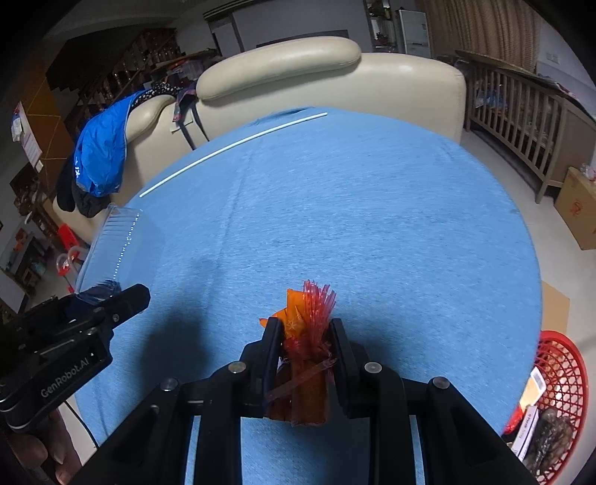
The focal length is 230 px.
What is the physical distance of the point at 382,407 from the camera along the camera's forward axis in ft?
0.176

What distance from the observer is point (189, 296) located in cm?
24.7

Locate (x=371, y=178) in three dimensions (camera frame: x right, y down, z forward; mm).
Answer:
(103, -124, 313)

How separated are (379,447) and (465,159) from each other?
46.1 centimetres

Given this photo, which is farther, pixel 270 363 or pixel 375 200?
pixel 375 200

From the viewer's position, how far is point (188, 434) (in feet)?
0.171

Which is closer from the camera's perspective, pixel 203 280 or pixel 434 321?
pixel 434 321

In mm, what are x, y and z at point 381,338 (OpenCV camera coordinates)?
(67, 63, 176)

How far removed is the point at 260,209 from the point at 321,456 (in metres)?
0.302

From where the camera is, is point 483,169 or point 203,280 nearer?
point 203,280

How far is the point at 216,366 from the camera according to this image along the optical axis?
188mm

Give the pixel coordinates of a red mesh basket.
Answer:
[559, 402]

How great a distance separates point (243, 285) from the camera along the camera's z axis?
0.789 ft

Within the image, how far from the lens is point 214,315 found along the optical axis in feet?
0.733

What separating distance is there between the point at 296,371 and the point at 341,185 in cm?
28.2

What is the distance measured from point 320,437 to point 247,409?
11.7 cm

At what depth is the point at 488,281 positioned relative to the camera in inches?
6.96

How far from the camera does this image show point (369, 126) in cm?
45.4
